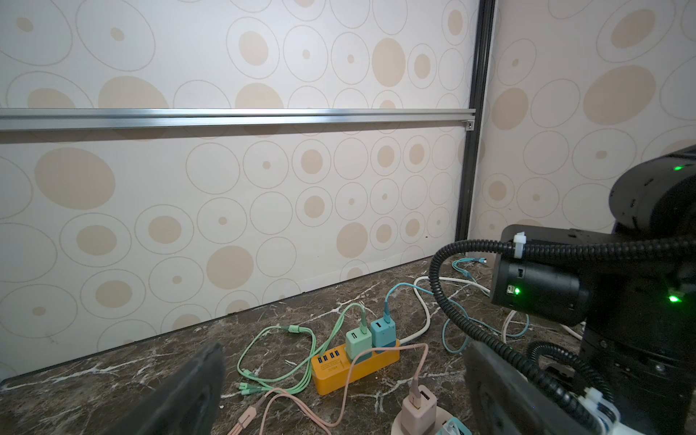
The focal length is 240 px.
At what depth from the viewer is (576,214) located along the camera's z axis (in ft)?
1.96

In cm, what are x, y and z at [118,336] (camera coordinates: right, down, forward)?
(-49.0, 23.9, 52.5)

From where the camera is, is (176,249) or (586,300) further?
(176,249)

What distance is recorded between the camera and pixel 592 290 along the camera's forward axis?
0.18 meters

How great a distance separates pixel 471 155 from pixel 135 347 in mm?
1009

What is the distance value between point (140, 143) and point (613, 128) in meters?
0.97

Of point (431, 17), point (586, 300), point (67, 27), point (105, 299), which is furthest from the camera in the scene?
point (431, 17)

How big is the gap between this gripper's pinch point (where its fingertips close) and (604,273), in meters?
0.21

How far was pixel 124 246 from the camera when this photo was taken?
0.50 metres

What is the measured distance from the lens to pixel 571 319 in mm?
184

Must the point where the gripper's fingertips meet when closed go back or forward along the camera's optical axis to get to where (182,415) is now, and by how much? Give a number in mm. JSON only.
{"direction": "back", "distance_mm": 24}

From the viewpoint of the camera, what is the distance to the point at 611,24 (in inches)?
19.66

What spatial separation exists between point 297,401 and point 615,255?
410mm

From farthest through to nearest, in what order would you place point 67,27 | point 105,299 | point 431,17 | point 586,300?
point 431,17 > point 105,299 > point 67,27 > point 586,300

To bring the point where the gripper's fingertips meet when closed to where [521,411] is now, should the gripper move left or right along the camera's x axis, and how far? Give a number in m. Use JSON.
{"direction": "right", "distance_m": 0.048}

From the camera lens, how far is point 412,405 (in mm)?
293

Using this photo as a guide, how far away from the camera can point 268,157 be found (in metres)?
0.57

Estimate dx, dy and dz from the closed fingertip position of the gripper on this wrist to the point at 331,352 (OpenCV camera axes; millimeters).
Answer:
(-23, 171, 335)

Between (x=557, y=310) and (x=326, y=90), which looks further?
(x=326, y=90)

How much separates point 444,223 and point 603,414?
73.1 centimetres

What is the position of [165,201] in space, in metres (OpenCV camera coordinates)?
(-0.375, -0.034, 0.509)

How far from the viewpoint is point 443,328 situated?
1.667 feet

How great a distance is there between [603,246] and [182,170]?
0.63 meters

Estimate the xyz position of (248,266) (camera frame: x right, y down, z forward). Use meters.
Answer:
(-0.243, 0.114, 0.617)

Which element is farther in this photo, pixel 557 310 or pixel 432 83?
pixel 432 83

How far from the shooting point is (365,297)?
24.66 inches

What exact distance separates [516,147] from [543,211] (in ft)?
0.60
